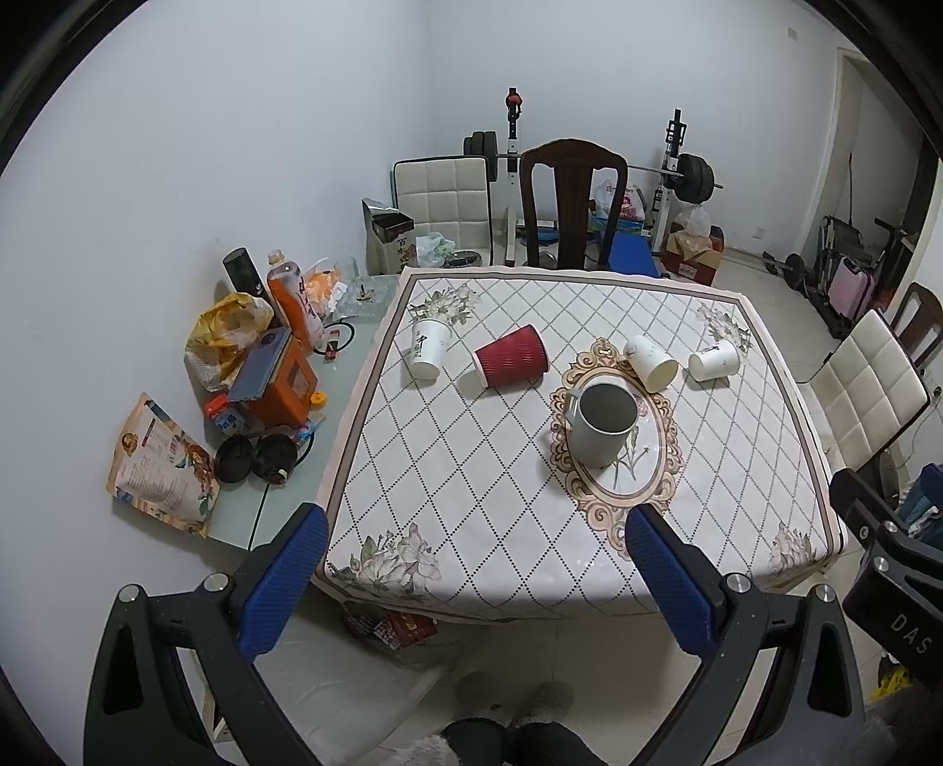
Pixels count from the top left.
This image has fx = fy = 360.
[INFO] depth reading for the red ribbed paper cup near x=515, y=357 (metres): 0.557
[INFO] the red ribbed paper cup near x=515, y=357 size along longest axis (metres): 0.110
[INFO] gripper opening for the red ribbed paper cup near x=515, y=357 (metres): 0.074
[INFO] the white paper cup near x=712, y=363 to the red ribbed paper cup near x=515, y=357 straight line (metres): 0.361
